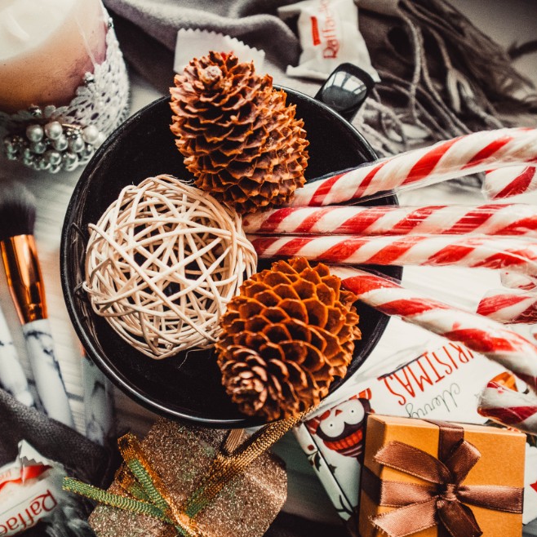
Operator: Could you figure out which of the red and white striped candy cane at x=437, y=224 and the makeup brush at x=27, y=286 is farther away?
Robot: the makeup brush
Operator: If you measured from the camera, would the point at x=524, y=99 or the small pine cone at x=237, y=132 be closer?
Robot: the small pine cone at x=237, y=132
Operator: Depth estimate for the point at x=36, y=124, please. Report lengths in m.
Robot: approximately 0.287 m
Operator: Which is the closer of the two, the black bowl at x=157, y=157 or the woven rattan ball at x=166, y=266?
Robot: the woven rattan ball
